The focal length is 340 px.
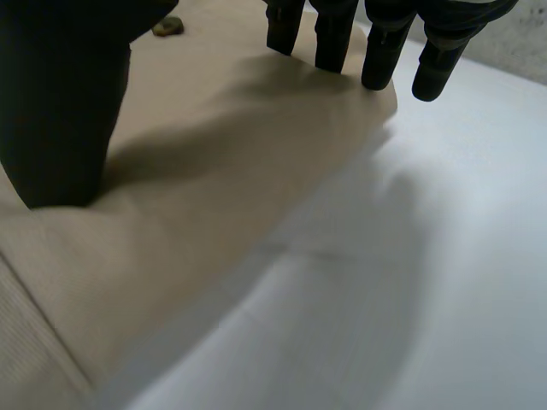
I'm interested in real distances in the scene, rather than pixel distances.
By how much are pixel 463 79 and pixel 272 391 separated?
0.43 m

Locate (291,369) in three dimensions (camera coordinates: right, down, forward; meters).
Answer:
(0.012, 0.096, 0.192)

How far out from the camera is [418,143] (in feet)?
1.08

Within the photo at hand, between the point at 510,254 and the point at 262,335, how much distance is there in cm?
19.8

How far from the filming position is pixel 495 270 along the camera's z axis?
24.4cm

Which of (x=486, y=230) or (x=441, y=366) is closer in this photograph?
(x=441, y=366)

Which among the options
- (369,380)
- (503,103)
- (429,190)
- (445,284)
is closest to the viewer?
(369,380)

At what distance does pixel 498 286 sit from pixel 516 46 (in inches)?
15.65

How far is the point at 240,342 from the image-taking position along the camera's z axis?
0.20 m

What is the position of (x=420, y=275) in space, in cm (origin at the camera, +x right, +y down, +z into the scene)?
(10.7, 5.2, 23.8)

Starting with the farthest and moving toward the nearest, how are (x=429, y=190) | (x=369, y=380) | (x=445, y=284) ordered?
(x=429, y=190) → (x=445, y=284) → (x=369, y=380)

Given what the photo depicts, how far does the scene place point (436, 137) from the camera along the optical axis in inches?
13.23

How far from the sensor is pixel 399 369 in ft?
0.65

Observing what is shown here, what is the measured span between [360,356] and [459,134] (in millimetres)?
258

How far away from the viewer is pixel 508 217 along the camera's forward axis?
27.7cm

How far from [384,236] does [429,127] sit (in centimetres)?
15.8

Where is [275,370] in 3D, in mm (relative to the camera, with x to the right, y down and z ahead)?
(3, 96, 191)

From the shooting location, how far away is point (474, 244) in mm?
257

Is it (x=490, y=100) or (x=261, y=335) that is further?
(x=490, y=100)

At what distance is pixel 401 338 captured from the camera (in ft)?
0.68

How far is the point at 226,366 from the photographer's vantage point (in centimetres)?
19.0

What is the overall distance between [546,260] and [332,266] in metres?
0.17

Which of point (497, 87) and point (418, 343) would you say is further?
point (497, 87)
